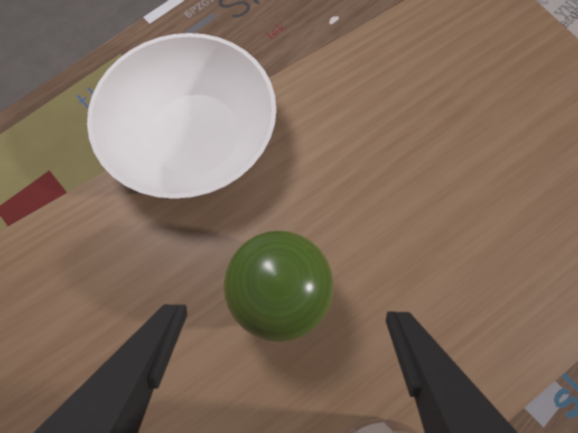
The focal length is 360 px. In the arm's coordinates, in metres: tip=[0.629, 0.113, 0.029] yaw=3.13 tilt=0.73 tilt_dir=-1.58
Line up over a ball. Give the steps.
Ball: at (278, 286)
Going straight down, the gripper lands at: (286, 316)
Gap right in the image ≈ -0.005 m
Gap up in the image ≈ 0.015 m
Image right, in the arm's axes = (cos(yaw), sin(yaw)) = (cos(3.13), sin(3.13)) = (-1.000, 0.012)
Image up, in the arm's axes = (-sin(yaw), cos(yaw)) = (-0.012, -1.000)
Move = gap right × image right + gap up × image up = -0.005 × (-1.000, 0.012) + 0.015 × (-0.012, -1.000) = (0.005, -0.015) m
Target = tip + move = (0.629, 0.113) + (0.005, -0.015) = (0.634, 0.098) m
Length of the move = √(0.005² + (-0.015)²) = 0.016 m
Lined up to begin with (within 0.02 m)? 0.016 < 0.02, so yes
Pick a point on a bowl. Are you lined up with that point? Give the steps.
Bowl: at (181, 115)
Going straight down, the gripper lands at: (286, 316)
Gap right in the image ≈ -0.089 m
Gap up in the image ≈ 0.153 m
Image right, in the arm's axes = (cos(yaw), sin(yaw)) = (cos(3.13), sin(3.13)) = (-1.000, 0.012)
Image up, in the arm's axes = (-sin(yaw), cos(yaw)) = (-0.012, -1.000)
Move = gap right × image right + gap up × image up = -0.089 × (-1.000, 0.012) + 0.153 × (-0.012, -1.000) = (0.087, -0.154) m
Target = tip + move = (0.629, 0.113) + (0.087, -0.154) = (0.716, -0.041) m
Length of the move = √(0.087² + (-0.154)²) = 0.177 m
Lined up (within 0.02 m)? 0.177 ≥ 0.02, so no
